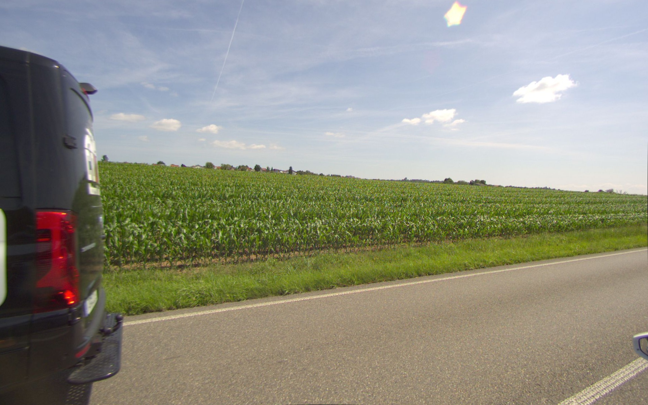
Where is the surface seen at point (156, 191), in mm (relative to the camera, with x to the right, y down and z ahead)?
(-1135, -84, 2218)

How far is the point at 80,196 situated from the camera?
200cm

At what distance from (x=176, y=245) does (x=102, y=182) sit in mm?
575

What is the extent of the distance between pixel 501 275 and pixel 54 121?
784cm

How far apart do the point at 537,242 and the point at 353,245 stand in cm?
759

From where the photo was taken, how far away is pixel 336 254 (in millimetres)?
9377

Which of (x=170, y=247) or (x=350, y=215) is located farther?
(x=350, y=215)

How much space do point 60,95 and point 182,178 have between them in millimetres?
807

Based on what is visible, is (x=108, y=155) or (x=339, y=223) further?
(x=339, y=223)

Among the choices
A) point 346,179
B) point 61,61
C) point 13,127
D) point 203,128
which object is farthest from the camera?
point 346,179

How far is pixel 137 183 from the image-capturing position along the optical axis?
7.02 feet

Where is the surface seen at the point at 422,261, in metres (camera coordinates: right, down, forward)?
(2.30, 1.30, 7.95)

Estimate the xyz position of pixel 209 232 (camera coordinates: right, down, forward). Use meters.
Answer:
(-0.82, 0.19, 2.31)

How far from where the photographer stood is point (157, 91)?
2224mm

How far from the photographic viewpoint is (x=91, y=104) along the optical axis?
207 centimetres

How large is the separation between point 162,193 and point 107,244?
43 cm

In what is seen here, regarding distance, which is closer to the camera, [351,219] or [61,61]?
[61,61]

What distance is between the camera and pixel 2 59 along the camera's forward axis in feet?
6.04

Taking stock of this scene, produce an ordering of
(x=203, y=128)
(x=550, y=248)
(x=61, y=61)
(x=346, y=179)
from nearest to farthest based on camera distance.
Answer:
(x=61, y=61)
(x=203, y=128)
(x=550, y=248)
(x=346, y=179)

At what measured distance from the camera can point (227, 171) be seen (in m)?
2.54

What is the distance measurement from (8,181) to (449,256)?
28.3 ft

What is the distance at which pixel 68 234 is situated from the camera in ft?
6.47

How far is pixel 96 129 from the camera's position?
205 centimetres
